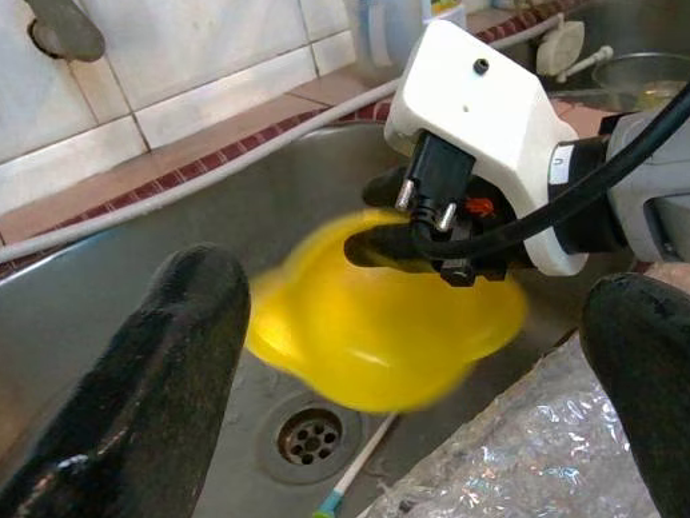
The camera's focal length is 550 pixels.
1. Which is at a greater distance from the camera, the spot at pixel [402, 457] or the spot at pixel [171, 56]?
The spot at pixel [171, 56]
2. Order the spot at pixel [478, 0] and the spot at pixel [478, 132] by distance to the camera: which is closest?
The spot at pixel [478, 132]
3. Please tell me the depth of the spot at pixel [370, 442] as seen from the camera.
15.3 inches
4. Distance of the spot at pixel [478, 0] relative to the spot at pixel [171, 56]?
15.8 inches
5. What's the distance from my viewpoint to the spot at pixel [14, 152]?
17.1 inches
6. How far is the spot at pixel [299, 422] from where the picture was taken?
16.8 inches
